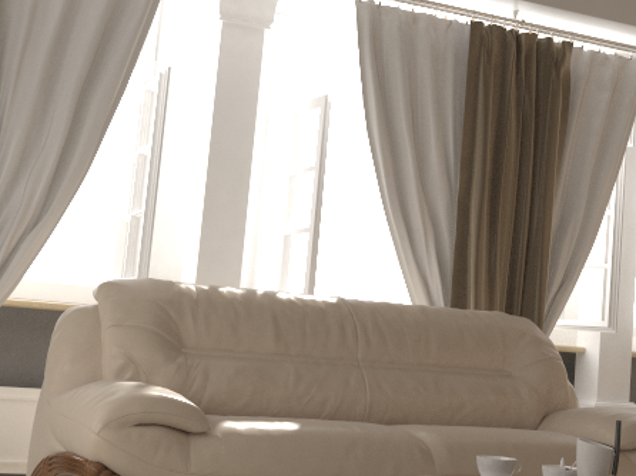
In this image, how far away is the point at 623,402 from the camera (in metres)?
6.29

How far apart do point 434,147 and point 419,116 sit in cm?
16

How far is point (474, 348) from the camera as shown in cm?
471

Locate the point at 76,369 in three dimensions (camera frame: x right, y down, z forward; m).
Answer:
(-0.77, 0.42, 4.17)

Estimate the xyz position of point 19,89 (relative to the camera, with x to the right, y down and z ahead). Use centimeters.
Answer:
(-112, -56, 485)

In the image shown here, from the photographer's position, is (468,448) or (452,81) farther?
(452,81)

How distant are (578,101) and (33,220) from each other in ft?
8.34

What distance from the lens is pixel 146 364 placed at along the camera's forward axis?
4.13m

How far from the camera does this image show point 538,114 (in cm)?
571

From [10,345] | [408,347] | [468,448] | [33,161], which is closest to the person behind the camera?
[468,448]

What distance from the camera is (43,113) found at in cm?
491

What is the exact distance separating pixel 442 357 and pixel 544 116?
5.12ft

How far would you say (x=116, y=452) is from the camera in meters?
3.52

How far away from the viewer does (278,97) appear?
6.10 m

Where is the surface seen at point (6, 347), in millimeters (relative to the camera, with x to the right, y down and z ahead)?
(-1311, 457, 5508)

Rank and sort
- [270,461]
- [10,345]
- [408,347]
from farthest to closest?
[10,345], [408,347], [270,461]

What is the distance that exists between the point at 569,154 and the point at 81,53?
90.0 inches

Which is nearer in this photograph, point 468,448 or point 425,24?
point 468,448

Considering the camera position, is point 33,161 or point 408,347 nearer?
point 408,347

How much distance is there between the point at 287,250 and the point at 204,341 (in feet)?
4.99

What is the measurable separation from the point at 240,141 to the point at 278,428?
6.65 feet

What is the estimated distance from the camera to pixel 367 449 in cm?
384

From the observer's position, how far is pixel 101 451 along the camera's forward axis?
3521 mm
